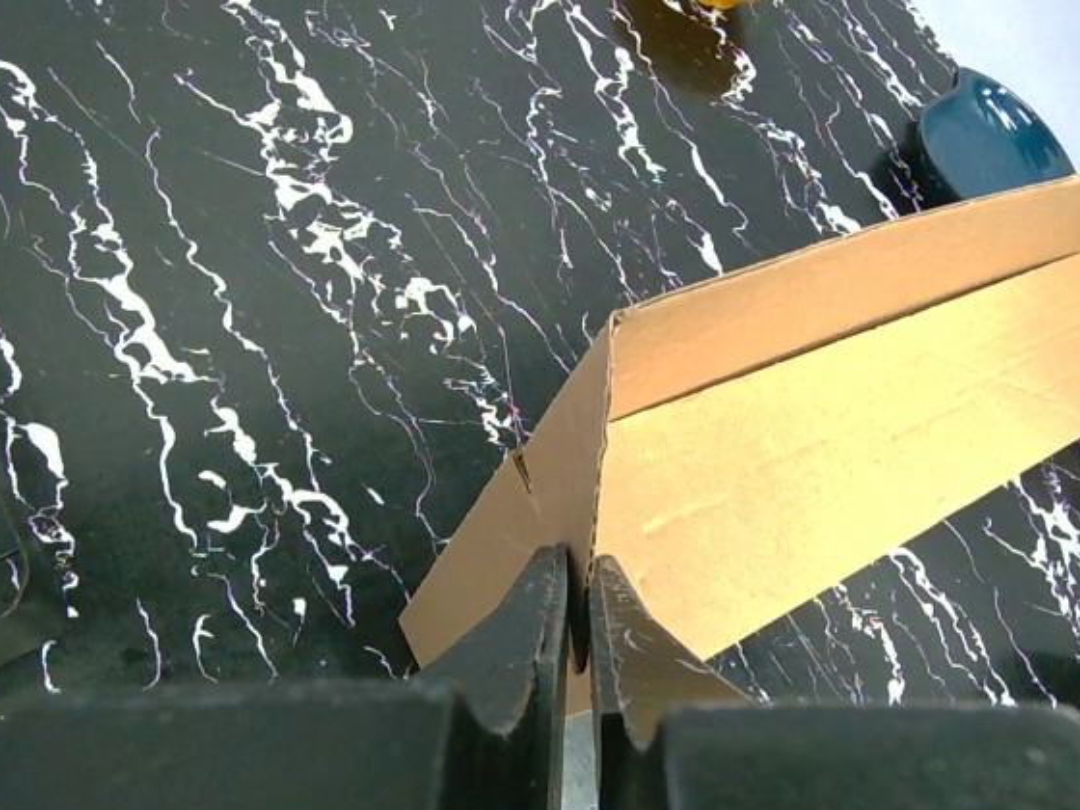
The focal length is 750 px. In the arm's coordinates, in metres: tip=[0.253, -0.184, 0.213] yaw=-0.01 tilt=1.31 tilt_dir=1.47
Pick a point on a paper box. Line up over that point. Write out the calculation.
Paper box: pixel (841, 444)
Spot straight below the gripper: (424, 697)
Offset right in the image ~ 0.083 m
Offset up in the image ~ 0.052 m
Image right, in the arm's axes = (cos(yaw), sin(yaw)) = (cos(-0.01), sin(-0.01)) = (1.000, -0.010)
Image up, in the arm's axes = (-sin(yaw), cos(yaw)) = (0.010, 1.000)
Move = offset right * image right + offset up * image up = 0.083 * (1.000, -0.010) + 0.052 * (0.010, 1.000) = (0.084, 0.051) m
Goal = tip + move = (0.253, -0.184) + (0.084, 0.051) = (0.337, -0.133) m
Distance to move = sqrt(0.084**2 + 0.051**2) = 0.098 m
Already lined up (within 0.02 m)? 0.098 >= 0.02, so no
